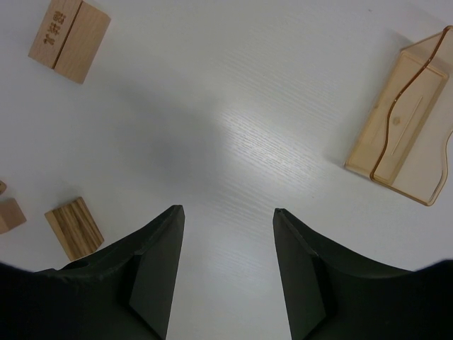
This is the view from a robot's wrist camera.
[request] Camera-to-translucent amber plastic box @ (403, 127) range? Give it in meters.
[reply] 0.337 metres
[request] How far forward must the end effector still travel before its fingertips draw level with the striped stubby block @ (73, 227)? Give it in meters.
[reply] 0.070 metres
[request] Right or left: which way to slide the gripper toward the striped stubby block @ (73, 227)?
[reply] left
[request] To get my fingers lined up with the translucent amber plastic box @ (403, 127), which way and how far do I move sideways? Give it in meters.
[reply] right: 0.214 metres
